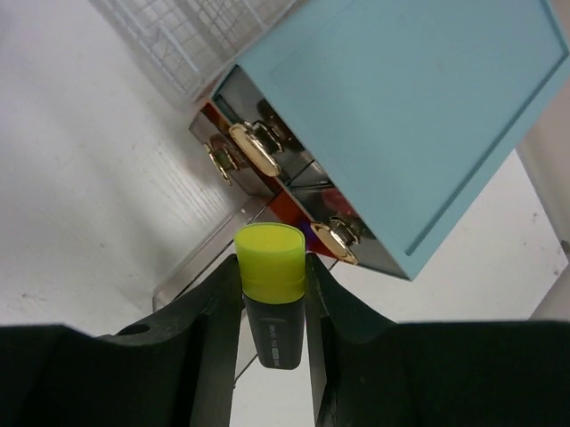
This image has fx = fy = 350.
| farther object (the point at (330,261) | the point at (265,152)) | point at (330,261) |
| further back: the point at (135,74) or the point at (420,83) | point at (135,74) |
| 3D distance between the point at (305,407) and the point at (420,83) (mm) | 322 |
